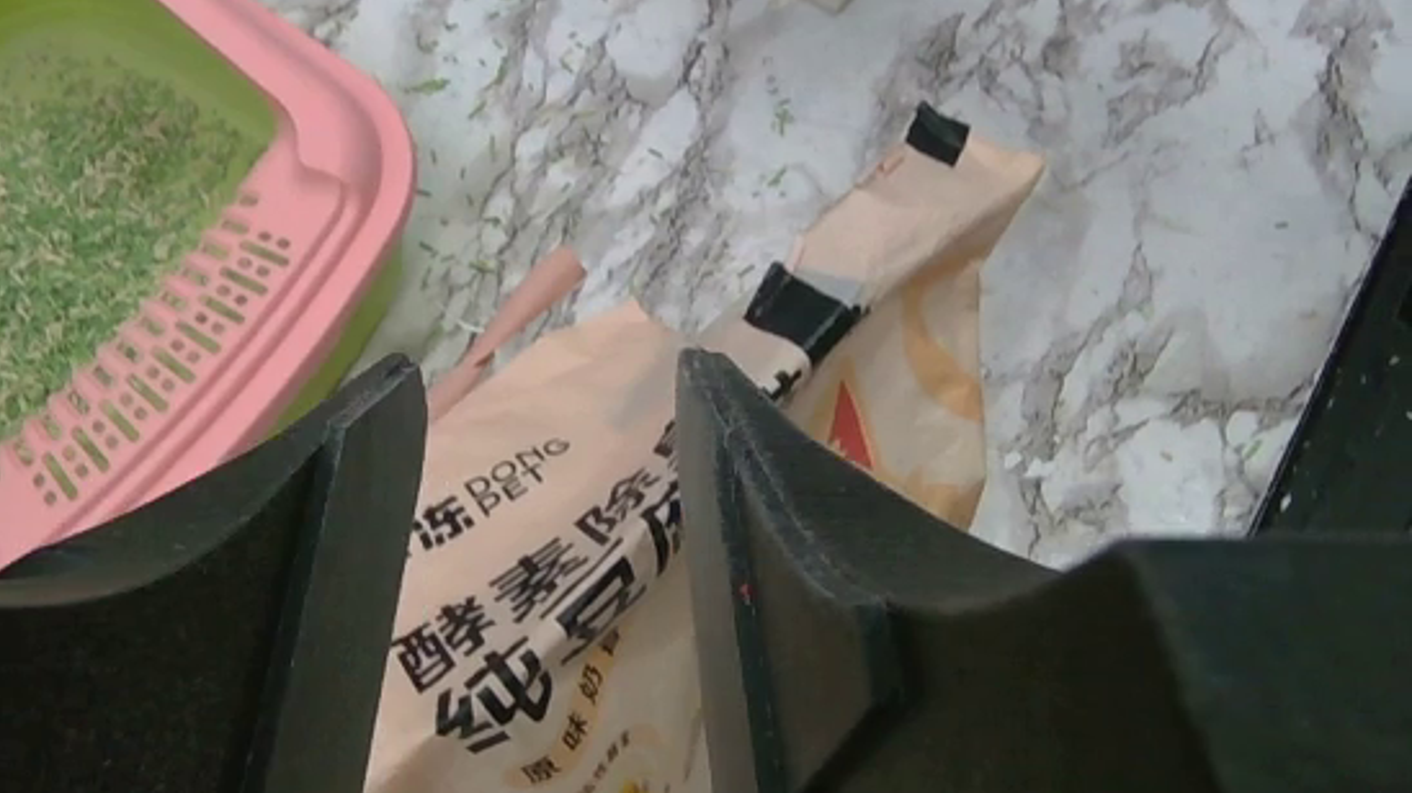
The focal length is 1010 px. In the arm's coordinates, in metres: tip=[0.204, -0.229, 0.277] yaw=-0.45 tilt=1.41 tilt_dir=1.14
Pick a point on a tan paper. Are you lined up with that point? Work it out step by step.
Tan paper: at (539, 699)
Going straight down, the gripper lands at: (615, 545)
Gap right in the image ≈ -0.018 m
Gap up in the image ≈ -0.032 m
Image right, in the arm's axes = (cos(yaw), sin(yaw)) = (cos(-0.45), sin(-0.45)) = (0.900, -0.435)
Image up, in the arm's axes = (-sin(yaw), cos(yaw)) = (0.435, 0.900)
Move = gap right × image right + gap up × image up = -0.018 × (0.900, -0.435) + (-0.032) × (0.435, 0.900) = (-0.030, -0.021) m
Target = tip + move = (0.204, -0.229) + (-0.030, -0.021) = (0.174, -0.250) m
Length of the move = √((-0.030)² + (-0.021)²) = 0.037 m
Lined up (within 0.02 m)? 0.037 ≥ 0.02, so no
